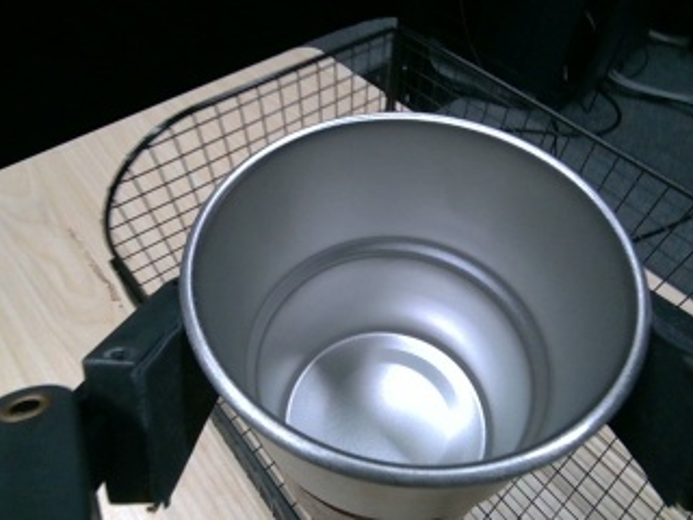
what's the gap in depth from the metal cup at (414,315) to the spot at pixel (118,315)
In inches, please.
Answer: 8.7
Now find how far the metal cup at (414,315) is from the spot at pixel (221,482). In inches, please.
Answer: 8.5
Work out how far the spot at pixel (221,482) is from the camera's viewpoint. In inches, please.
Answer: 11.0
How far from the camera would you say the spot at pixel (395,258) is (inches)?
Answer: 4.6
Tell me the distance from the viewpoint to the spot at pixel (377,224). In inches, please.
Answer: 4.2
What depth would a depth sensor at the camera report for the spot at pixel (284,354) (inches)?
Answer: 4.5
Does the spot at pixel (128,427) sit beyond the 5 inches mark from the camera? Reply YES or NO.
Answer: NO.
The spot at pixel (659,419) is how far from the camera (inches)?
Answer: 2.7
